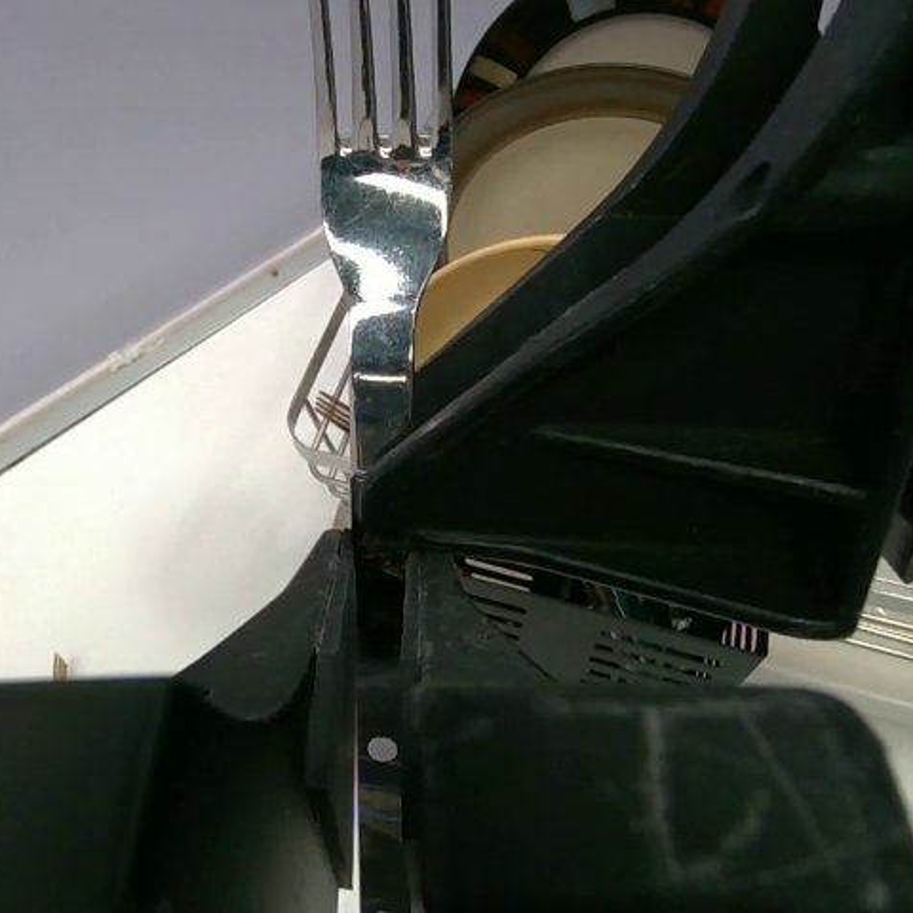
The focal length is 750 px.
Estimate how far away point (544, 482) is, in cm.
12.6
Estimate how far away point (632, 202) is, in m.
0.142
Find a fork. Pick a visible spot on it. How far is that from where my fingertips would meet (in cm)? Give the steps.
Where the fingertips would meet: at (388, 548), depth ≈ 14.9 cm
Fork: at (385, 191), depth ≈ 13.0 cm
Forward = object depth - fingertip depth = 13.0 - 14.9 = -1.9 cm
Right of the fingertips ≈ 0.0 cm
Down from the fingertips ≈ -6.5 cm
Straight-line distance = √(forward² + right² + down²) = √((-1.9)² + 0.0² + (-6.5)²) = 6.8 cm
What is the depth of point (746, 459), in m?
0.113
